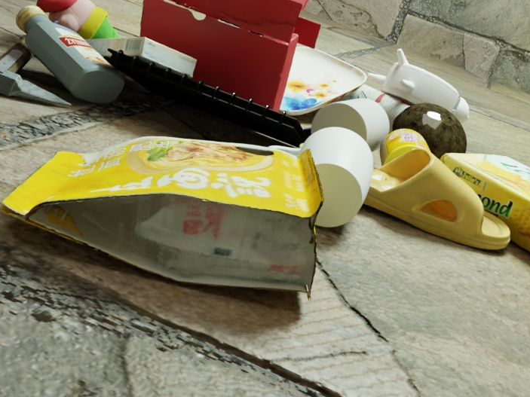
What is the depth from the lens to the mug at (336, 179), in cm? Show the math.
Opposite edges: (310, 134), (357, 212)
Physical size across the line of sight ≈ 9.3 cm
Size in pixels = √((357 - 310)² + (212 - 134)²) = 91 px
Focal length ≈ 690 px
Depth = focal length · physical size / size in pixels = 690 · 9.3 / 91 = 70.5 cm
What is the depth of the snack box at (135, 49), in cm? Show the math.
Opposite edges: (87, 39), (196, 63)
Physical size across the line of sight ≈ 14.2 cm
Size in pixels = √((196 - 87)² + (63 - 39)²) = 112 px
Depth = focal length · physical size / size in pixels = 690 · 14.2 / 112 = 87.5 cm
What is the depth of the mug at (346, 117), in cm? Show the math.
Opposite edges: (318, 110), (390, 130)
Physical size across the line of sight ≈ 10.2 cm
Size in pixels = √((390 - 318)² + (130 - 110)²) = 75 px
Depth = focal length · physical size / size in pixels = 690 · 10.2 / 75 = 93.8 cm
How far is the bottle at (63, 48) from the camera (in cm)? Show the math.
Opposite edges: (21, 8), (114, 100)
Physical size across the line of sight ≈ 15.6 cm
Size in pixels = √((114 - 21)² + (100 - 8)²) = 131 px
Depth = focal length · physical size / size in pixels = 690 · 15.6 / 131 = 82.2 cm
